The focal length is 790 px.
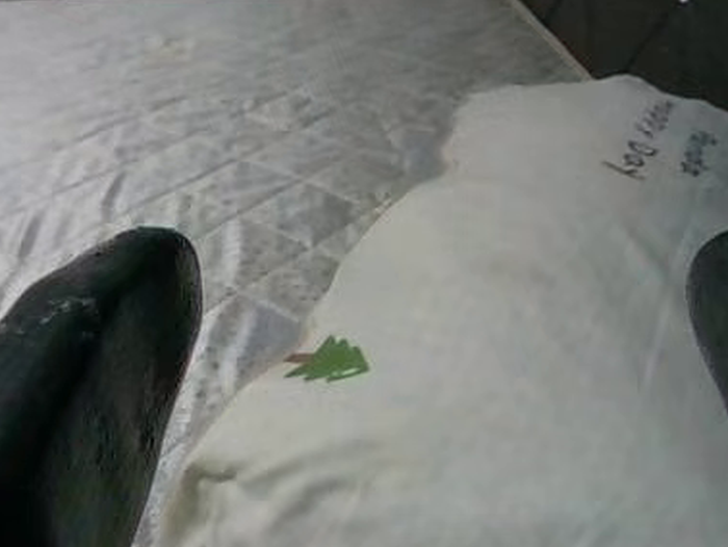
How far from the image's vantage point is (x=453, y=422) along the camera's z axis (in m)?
0.41

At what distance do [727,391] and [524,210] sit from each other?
43.3 cm

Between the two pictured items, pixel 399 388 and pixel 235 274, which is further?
pixel 235 274

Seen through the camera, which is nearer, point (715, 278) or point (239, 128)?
point (715, 278)

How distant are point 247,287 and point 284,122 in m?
0.34

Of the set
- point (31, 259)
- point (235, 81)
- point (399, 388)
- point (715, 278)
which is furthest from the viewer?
point (235, 81)

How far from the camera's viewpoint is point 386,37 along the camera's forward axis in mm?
1226

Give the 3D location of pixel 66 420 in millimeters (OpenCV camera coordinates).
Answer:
(-25, 12, 66)

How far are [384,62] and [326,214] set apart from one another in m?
0.42

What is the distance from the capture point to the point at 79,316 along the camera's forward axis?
73 mm

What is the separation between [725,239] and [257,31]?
123.8cm

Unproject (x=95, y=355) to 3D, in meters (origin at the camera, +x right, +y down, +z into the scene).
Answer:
(-0.024, 0.007, 0.072)

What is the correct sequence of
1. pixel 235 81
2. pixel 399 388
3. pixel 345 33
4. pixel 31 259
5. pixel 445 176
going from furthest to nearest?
1. pixel 345 33
2. pixel 235 81
3. pixel 31 259
4. pixel 445 176
5. pixel 399 388

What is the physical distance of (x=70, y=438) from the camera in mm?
67

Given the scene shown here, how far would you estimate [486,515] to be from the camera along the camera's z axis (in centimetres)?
38.2

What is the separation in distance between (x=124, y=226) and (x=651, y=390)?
0.58 metres

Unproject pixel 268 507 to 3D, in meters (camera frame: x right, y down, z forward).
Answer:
(-0.051, 0.125, 0.428)

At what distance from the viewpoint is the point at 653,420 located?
1.288 ft

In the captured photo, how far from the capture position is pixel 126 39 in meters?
1.24

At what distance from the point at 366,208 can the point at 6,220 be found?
375mm

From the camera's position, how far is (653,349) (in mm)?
425

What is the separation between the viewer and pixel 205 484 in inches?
18.07

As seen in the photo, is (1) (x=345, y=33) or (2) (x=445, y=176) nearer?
(2) (x=445, y=176)
